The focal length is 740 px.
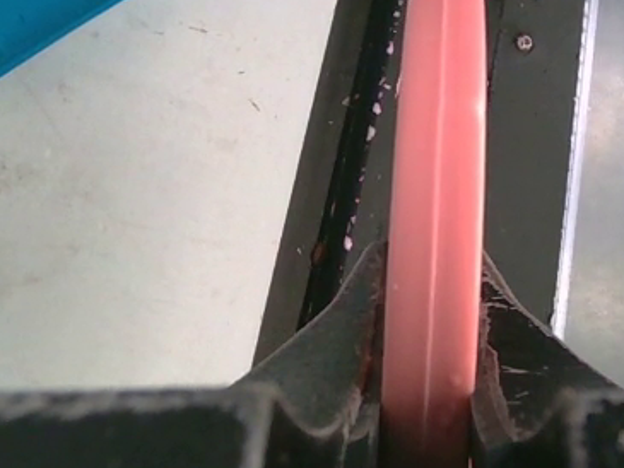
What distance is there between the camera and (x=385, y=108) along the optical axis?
0.35 metres

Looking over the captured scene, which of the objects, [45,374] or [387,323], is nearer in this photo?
[387,323]

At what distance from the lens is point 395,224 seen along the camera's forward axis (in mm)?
83

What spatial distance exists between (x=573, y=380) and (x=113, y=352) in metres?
0.24

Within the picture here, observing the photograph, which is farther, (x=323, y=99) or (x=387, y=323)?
(x=323, y=99)

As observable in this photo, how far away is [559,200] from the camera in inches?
14.93

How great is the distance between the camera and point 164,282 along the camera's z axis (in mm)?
303

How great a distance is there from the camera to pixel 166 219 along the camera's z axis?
1.005ft

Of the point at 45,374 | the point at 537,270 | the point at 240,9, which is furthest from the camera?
the point at 537,270

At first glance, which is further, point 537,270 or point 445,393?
point 537,270

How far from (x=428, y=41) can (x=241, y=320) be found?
9.22 inches

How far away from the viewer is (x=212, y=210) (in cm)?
31.4

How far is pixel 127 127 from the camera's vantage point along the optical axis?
1.003 ft

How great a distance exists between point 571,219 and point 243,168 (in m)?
0.18

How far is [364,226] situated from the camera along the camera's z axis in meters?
0.34

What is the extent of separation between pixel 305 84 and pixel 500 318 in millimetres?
256

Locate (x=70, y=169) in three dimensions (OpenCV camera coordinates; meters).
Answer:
(-0.089, -0.025, 0.296)

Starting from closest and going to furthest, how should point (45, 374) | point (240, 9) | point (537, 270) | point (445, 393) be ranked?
point (445, 393), point (45, 374), point (240, 9), point (537, 270)

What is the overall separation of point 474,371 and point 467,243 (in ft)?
0.05

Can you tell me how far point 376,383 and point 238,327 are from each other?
234mm

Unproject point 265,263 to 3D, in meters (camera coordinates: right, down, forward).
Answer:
(-0.018, 0.012, 0.319)

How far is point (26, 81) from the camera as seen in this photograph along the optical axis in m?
0.29

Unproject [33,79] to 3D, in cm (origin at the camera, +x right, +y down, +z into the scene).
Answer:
(-10.4, -5.9, 29.5)
